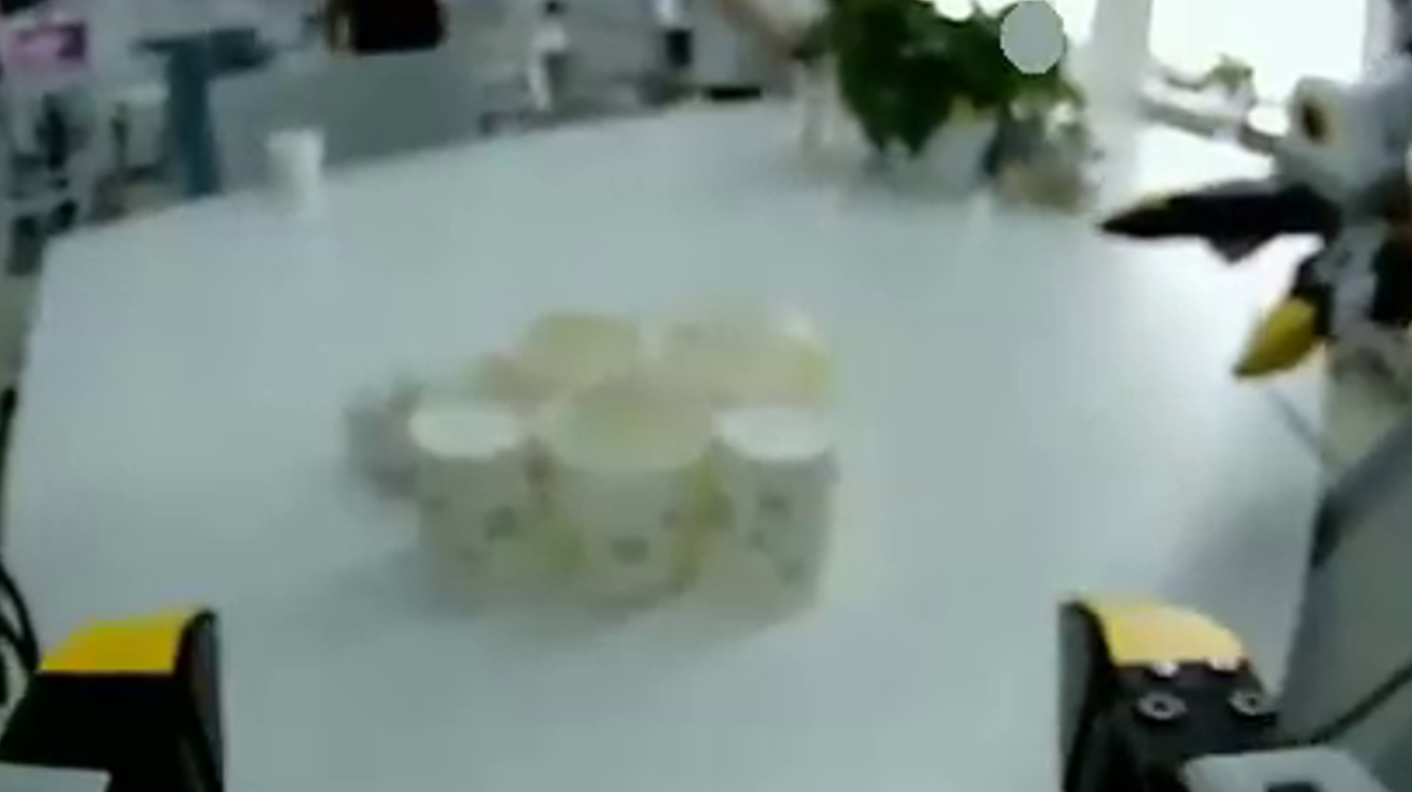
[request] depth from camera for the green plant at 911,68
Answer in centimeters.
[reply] approximately 84.9 centimeters
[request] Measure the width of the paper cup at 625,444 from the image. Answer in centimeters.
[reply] approximately 6.3 centimeters
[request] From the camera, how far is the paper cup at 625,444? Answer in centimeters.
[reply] approximately 30.0 centimeters
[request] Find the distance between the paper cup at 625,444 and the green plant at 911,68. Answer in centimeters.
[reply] approximately 74.9 centimeters
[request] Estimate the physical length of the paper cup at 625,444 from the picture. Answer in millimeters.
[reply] approximately 99 millimeters
